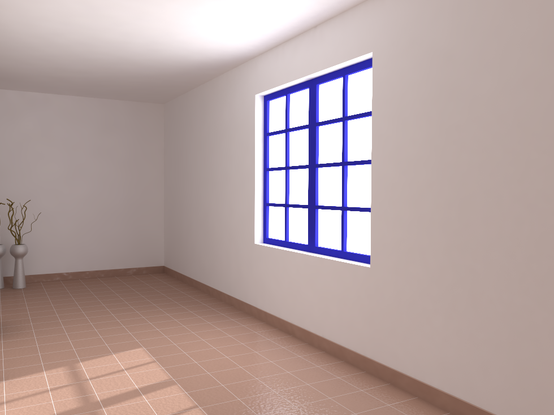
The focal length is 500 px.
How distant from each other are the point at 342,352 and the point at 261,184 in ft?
6.20

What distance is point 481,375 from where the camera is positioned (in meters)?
2.59

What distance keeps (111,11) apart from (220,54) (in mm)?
1299

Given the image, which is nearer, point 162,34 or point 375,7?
point 375,7

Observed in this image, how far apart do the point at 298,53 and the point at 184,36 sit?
0.96 meters

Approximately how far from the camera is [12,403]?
2.86 metres

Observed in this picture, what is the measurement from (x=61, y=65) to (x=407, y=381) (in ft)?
14.6

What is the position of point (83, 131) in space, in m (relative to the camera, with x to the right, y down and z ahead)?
(-2.65, -1.05, 6.87)

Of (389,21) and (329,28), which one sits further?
(329,28)

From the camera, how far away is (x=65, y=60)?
4949mm

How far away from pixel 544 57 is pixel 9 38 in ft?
13.3

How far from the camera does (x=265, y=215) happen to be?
485 cm

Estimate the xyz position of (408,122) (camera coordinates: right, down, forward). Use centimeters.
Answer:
(79, -52, 303)

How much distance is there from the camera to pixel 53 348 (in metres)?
3.85

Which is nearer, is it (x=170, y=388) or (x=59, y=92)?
(x=170, y=388)

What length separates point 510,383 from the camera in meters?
2.45

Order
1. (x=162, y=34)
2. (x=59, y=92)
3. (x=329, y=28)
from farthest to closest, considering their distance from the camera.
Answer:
1. (x=59, y=92)
2. (x=162, y=34)
3. (x=329, y=28)

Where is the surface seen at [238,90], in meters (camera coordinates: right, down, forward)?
(-0.39, -1.20, 5.13)

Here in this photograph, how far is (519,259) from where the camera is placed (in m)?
2.40

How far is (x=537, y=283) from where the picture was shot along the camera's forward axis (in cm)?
232

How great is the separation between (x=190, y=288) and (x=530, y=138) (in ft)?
15.5

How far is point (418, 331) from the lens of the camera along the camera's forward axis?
9.76ft

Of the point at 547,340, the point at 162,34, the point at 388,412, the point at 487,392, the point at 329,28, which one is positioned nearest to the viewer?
the point at 547,340
